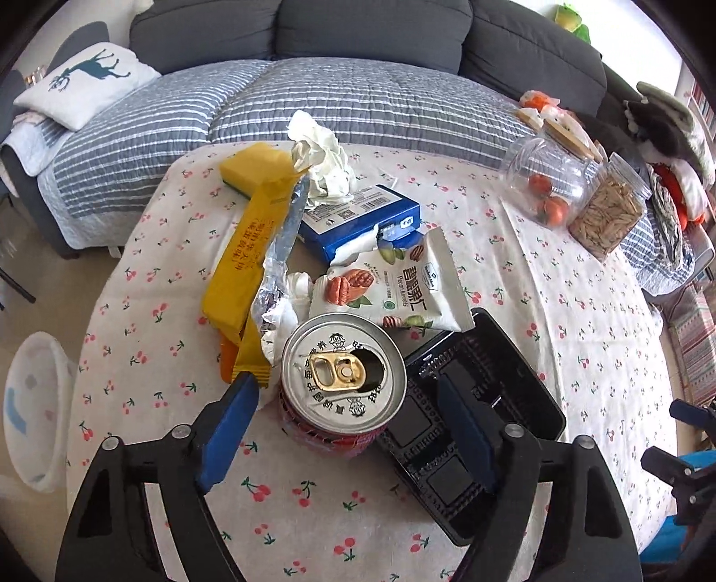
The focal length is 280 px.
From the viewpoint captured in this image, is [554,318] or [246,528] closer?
[246,528]

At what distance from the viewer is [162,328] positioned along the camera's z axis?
6.77 inches

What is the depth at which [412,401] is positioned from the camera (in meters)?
0.166

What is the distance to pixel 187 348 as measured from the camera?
6.56 inches

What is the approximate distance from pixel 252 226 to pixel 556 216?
1.158 ft

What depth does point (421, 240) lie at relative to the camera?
19.1cm

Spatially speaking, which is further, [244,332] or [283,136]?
[283,136]

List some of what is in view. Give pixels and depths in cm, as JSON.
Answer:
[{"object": "red aluminium drink can", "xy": [342, 381], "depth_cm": 9.4}, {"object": "glossy white pecan-kernel pouch", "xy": [398, 282], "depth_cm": 18.7}, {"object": "long yellow foil-lined wrapper", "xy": [241, 273], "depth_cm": 16.0}, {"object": "crumpled white tissue", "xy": [322, 156], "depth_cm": 18.5}, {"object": "ridged black plastic tray", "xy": [501, 357], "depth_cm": 16.5}, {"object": "blue cardboard box", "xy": [358, 219], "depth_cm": 19.9}]

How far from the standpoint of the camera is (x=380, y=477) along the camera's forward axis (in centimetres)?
14.0

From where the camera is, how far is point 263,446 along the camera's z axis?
5.61 inches

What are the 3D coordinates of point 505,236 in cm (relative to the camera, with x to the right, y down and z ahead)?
(16.9, -7.2, 26.0)

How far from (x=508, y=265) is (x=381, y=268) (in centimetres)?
14.3

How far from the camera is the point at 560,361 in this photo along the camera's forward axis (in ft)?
0.613

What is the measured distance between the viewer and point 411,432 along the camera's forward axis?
155 millimetres

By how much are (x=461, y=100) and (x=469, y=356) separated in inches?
17.72

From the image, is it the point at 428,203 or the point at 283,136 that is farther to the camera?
the point at 283,136

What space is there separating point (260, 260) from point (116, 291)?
16.9 centimetres

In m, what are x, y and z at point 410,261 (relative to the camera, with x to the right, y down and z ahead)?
(0.043, -0.029, 0.194)
